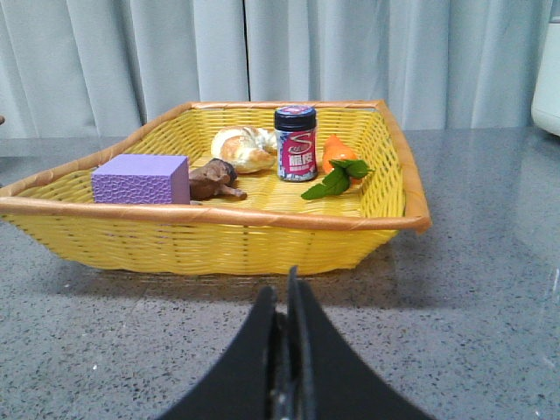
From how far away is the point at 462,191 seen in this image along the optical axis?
0.472 meters

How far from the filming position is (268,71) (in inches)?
28.94

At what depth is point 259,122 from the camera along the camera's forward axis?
603 mm

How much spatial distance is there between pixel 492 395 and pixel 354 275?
0.123 m

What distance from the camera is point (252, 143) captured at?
51.8cm

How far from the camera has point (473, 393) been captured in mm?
215

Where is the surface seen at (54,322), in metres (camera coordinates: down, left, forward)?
(0.080, 0.145, 0.283)

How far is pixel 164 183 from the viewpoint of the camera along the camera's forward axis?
1.062 feet

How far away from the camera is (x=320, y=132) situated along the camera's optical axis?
60.0 cm

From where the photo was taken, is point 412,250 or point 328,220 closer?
point 328,220

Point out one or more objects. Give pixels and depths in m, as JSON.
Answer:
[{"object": "purple block", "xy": [141, 178], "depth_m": 0.323}]

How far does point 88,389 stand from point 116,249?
9.1cm

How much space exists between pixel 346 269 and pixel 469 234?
0.126m

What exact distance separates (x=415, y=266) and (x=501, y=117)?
0.525m

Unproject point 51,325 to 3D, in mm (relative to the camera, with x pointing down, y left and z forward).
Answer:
(81, 146, 280)

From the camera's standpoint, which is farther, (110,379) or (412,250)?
(412,250)

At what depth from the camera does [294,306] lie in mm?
99
